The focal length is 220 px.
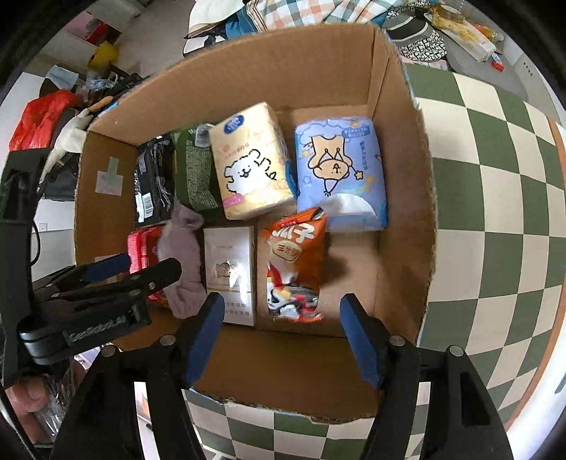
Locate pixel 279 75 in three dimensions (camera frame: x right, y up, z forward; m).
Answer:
(-0.001, 0.139, 0.146)

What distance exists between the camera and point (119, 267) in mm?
173

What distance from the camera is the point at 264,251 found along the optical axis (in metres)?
0.21

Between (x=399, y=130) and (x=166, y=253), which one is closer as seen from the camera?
(x=399, y=130)

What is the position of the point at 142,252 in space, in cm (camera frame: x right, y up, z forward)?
(-16.2, -1.4, 21.9)

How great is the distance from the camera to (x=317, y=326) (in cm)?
20.0

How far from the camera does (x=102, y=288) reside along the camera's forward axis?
9.6 cm

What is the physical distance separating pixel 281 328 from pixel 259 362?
5.8 cm

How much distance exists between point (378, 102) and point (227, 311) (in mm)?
240

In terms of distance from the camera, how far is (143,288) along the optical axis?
114 millimetres

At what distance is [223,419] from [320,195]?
0.36 metres

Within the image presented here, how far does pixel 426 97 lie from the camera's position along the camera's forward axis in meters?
0.16

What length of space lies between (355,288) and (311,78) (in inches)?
7.56

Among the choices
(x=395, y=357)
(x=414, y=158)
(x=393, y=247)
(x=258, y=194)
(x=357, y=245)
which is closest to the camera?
(x=395, y=357)

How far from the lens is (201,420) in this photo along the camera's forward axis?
272mm

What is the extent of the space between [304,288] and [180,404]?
119mm

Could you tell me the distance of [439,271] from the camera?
0.17 m

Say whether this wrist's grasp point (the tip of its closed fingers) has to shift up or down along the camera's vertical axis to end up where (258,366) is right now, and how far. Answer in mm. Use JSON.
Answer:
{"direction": "down", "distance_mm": 62}

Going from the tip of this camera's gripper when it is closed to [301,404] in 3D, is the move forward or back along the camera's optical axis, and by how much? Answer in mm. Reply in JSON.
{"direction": "back", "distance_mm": 23}

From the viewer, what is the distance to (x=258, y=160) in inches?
6.41

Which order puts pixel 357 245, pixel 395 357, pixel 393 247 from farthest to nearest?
pixel 357 245 → pixel 393 247 → pixel 395 357

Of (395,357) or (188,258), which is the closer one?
(395,357)

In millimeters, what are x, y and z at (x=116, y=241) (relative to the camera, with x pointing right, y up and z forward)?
(-225, -1, 239)

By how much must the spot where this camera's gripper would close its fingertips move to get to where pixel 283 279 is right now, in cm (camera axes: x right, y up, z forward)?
(0.1, 0.9, 2.6)

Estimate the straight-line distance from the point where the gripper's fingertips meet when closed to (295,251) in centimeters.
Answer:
3.7

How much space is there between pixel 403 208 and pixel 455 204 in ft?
0.37
